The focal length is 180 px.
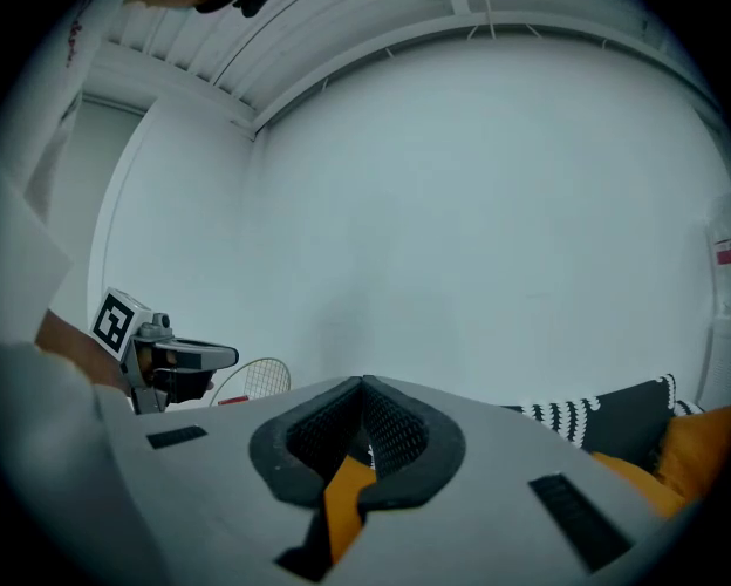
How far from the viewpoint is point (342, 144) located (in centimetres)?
78.8

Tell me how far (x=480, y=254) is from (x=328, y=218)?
26.68 inches

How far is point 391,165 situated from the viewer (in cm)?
65.6

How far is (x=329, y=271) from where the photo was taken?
2.599 ft

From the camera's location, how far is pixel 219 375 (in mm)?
848

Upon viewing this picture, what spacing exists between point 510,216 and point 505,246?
0.108m

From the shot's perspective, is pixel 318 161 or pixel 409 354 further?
pixel 318 161

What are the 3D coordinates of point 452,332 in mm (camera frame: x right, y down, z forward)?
(293, 134, 552)

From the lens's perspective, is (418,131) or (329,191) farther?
(329,191)

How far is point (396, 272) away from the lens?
2.135ft

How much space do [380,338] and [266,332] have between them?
74.0cm

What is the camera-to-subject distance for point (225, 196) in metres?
1.021

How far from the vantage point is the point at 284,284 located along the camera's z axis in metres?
0.926

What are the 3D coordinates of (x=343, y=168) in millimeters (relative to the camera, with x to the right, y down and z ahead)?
(-111, -635, 777)

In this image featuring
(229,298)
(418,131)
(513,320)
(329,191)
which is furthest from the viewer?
(229,298)

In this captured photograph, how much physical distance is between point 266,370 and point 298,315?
1.305ft

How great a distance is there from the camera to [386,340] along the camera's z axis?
66.7 centimetres

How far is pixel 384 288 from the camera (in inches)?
26.48

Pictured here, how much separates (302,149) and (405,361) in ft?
4.534

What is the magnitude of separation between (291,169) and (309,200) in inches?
15.35

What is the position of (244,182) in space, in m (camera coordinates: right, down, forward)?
(-1.022, -0.923, 1.152)

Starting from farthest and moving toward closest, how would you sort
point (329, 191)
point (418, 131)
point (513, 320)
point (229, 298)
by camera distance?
point (229, 298) → point (329, 191) → point (418, 131) → point (513, 320)
